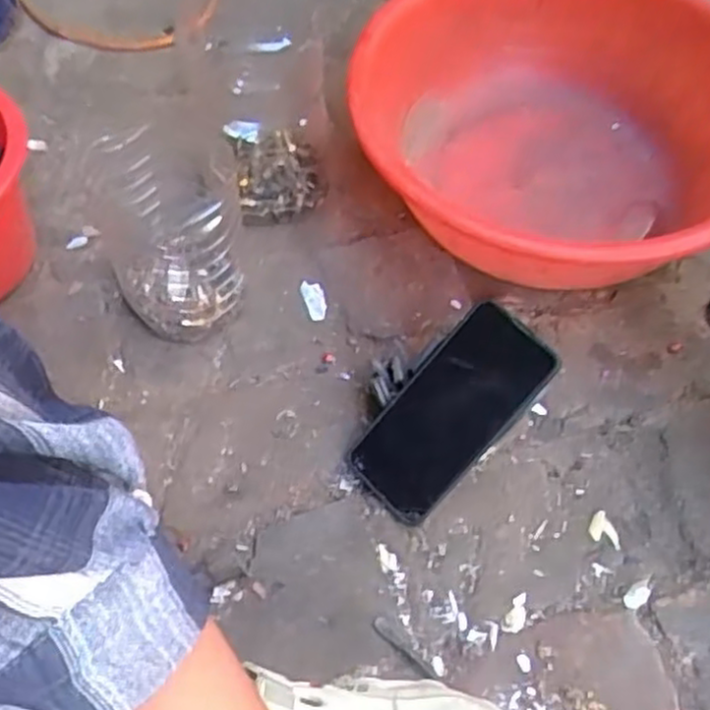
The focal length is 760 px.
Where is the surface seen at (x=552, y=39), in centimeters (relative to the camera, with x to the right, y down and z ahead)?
(18.6, -29.7, 70.1)

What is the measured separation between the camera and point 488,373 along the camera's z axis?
0.520 m

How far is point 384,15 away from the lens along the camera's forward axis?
0.654 meters

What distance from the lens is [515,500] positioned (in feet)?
1.794

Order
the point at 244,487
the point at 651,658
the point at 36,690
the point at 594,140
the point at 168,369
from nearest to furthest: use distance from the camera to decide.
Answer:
the point at 36,690 → the point at 651,658 → the point at 244,487 → the point at 168,369 → the point at 594,140

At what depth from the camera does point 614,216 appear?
685mm

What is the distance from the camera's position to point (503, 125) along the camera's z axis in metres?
0.727

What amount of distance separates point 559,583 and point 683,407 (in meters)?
0.174

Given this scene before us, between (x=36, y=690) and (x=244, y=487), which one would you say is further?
(x=244, y=487)

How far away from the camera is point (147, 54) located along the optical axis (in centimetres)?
77.5

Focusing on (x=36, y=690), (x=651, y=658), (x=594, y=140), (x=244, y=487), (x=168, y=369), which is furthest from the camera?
(x=594, y=140)

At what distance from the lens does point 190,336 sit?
0.624 m

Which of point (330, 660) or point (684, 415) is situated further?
point (684, 415)

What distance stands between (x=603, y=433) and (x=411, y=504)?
6.39 inches

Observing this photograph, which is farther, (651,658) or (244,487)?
(244,487)

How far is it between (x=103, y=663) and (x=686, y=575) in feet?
1.337

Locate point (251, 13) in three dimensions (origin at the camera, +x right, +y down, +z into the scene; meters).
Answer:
(-0.133, -0.439, 0.971)

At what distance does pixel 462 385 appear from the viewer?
20.70 inches

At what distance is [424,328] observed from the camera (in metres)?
0.624

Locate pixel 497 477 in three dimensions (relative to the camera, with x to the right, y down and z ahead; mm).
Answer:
(105, 90, 558)

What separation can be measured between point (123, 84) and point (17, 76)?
4.43 inches

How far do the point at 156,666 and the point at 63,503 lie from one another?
0.069 m

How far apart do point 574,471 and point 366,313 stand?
0.687 ft
